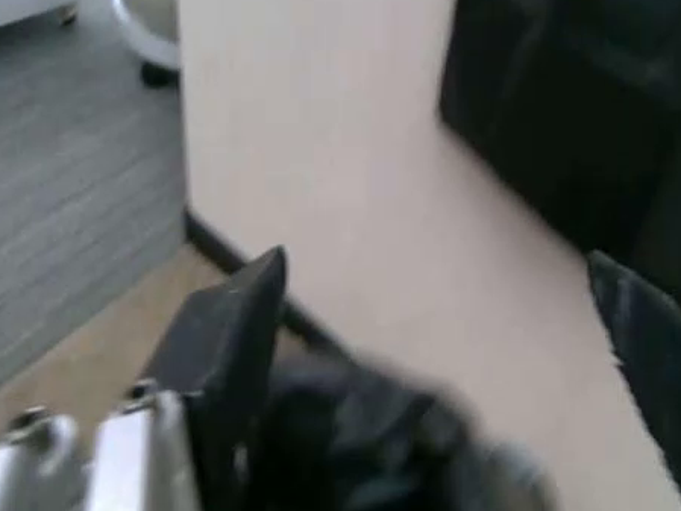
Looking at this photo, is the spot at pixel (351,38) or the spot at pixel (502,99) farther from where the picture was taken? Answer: the spot at pixel (351,38)
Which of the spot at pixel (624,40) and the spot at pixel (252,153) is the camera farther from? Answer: the spot at pixel (252,153)
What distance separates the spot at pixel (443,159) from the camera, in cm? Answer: 53.3 cm
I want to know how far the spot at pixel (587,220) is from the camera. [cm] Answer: 37.4 cm
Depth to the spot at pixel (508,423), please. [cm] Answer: 61.6 cm
